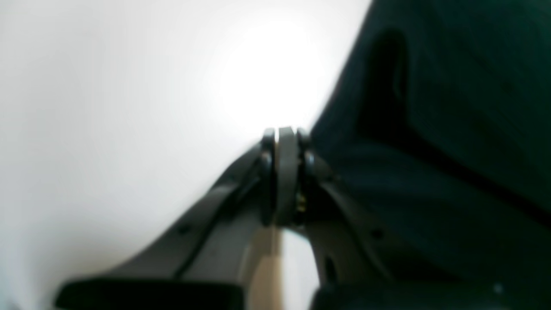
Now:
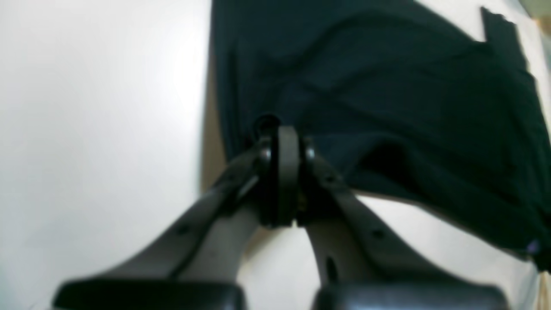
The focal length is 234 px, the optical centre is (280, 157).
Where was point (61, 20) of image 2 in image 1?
[136, 137]
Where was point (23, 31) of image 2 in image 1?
[86, 155]
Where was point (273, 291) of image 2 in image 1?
out of view
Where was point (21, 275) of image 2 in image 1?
out of view
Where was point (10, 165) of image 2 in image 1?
out of view
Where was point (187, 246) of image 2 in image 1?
on the gripper
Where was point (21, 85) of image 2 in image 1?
[80, 234]
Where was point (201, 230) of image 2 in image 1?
on the gripper
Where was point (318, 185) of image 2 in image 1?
on the gripper
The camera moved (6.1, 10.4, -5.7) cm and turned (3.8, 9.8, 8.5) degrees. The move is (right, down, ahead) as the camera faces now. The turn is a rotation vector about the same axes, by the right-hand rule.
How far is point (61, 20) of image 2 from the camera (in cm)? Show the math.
Match in image 1: (136, 137)
Lens distortion: small
Corrected for the turn = (136, 137) rotated by (-3.8, -9.8, -8.5) degrees = (73, 179)
Shift in y = 179 - 20 = 159 px
Pixels from centre = 179 - 157 = 22 px
Depth = (focal length · move down - pixels from centre · move ahead) / shift = (234 · 10.4 - 22 · (-5.7)) / 159 = (2433.6 - (-125.4)) / 159 = 2559 / 159 = 16.1 cm
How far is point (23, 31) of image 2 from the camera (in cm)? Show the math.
Match in image 1: (86, 155)
Lens distortion: too large to triangulate
Estimated depth ≈ 14.9 cm
